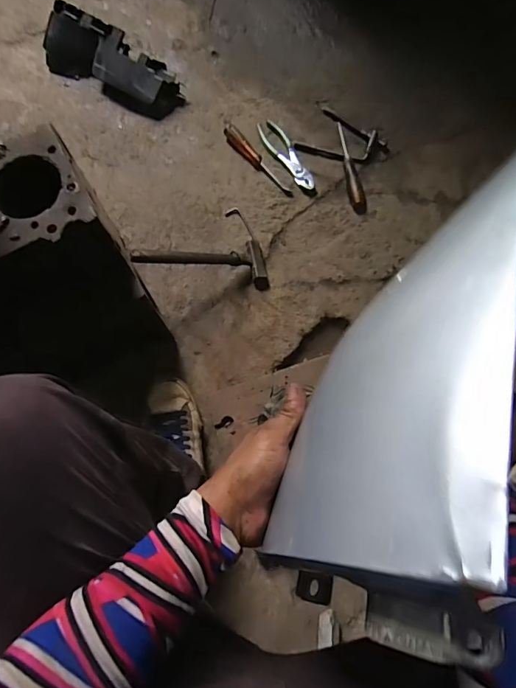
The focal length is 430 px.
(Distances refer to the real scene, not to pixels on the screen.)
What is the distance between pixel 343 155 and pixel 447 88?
28.8 cm

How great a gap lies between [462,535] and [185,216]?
0.838 metres

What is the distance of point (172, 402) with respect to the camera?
0.740m

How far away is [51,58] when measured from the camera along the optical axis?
1023mm

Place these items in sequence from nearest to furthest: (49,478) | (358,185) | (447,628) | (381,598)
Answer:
(447,628) < (381,598) < (49,478) < (358,185)

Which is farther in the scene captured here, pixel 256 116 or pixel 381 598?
pixel 256 116

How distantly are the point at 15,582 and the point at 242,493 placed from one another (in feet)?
0.551

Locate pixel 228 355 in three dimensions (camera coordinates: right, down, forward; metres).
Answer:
(-0.058, 0.022, 0.825)

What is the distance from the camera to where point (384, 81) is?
3.359ft

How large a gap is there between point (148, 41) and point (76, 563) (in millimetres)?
1172

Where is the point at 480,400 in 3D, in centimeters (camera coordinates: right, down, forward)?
(11.4, 2.9, 22.1)

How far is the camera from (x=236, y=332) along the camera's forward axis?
83.6 cm

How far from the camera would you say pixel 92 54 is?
99.7 cm

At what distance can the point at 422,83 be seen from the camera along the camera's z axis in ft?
3.293

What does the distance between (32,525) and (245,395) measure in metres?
0.485

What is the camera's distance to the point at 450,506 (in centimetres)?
20.0

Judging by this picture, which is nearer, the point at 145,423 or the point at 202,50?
the point at 145,423

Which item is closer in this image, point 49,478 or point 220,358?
point 49,478

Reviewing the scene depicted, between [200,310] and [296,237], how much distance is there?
25.3 cm

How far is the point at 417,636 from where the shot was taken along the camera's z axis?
0.224 m

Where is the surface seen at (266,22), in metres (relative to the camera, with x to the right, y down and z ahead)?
(0.020, -0.785, 1.091)

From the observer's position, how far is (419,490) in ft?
0.719

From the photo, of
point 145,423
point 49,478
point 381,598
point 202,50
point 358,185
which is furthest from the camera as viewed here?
point 202,50
